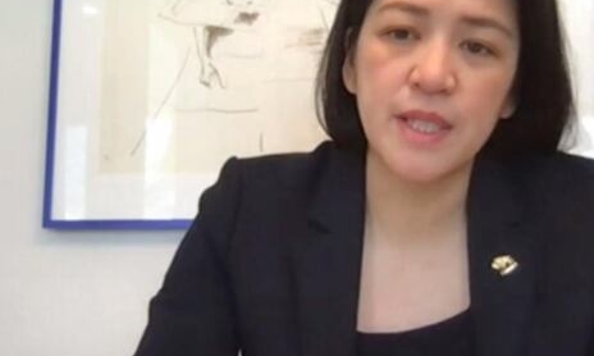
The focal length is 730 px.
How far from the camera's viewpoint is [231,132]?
143cm

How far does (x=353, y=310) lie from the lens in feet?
2.82

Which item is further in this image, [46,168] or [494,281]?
[46,168]

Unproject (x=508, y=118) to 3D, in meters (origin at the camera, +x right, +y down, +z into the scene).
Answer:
(0.29, -0.08, 0.97)

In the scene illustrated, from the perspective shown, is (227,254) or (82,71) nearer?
(227,254)

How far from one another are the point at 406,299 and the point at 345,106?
0.28 meters

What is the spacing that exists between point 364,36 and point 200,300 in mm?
375

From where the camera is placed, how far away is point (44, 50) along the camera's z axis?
1521mm

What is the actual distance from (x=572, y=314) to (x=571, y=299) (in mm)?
18

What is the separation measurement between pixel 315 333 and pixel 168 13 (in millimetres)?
833

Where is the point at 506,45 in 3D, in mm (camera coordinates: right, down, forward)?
(250, -158, 849)

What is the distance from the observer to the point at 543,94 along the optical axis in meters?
0.93

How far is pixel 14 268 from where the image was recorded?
1.51m

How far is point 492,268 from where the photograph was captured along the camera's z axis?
86 centimetres

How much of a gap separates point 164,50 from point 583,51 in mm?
809

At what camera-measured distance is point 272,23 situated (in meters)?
1.43

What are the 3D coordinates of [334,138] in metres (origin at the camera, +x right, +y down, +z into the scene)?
(0.05, -0.05, 1.02)

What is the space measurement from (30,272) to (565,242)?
1.06m

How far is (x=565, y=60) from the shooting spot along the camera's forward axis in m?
0.93

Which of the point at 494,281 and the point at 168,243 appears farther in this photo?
the point at 168,243

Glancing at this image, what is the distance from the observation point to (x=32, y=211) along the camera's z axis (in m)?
1.51
